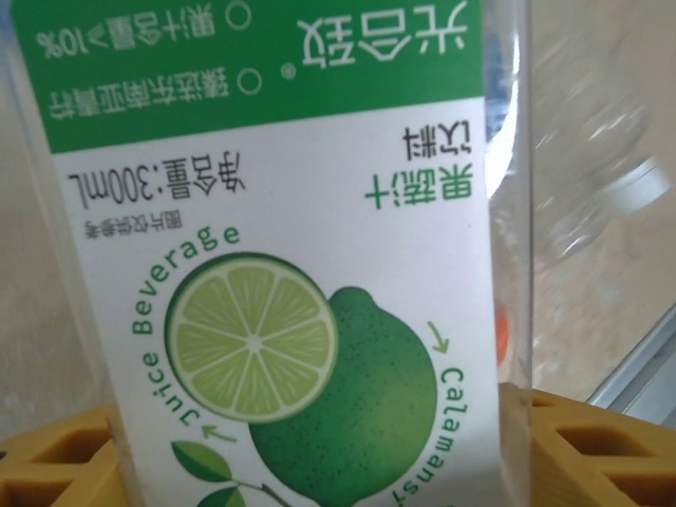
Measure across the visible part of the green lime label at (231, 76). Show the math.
Actual size ≈ 5.1 cm
Edges: (31, 76), (482, 76)
Size in pixels = 482 − 31 = 451 px
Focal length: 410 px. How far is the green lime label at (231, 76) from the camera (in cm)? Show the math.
Depth = focal length × actual size ÷ size in pixels = 410 × 5.1 ÷ 451 = 4.6 cm
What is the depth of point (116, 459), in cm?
6.1
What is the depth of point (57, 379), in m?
0.194
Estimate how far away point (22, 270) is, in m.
0.202
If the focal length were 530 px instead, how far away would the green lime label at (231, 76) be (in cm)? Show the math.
Depth = focal length × actual size ÷ size in pixels = 530 × 5.1 ÷ 451 = 6.0 cm
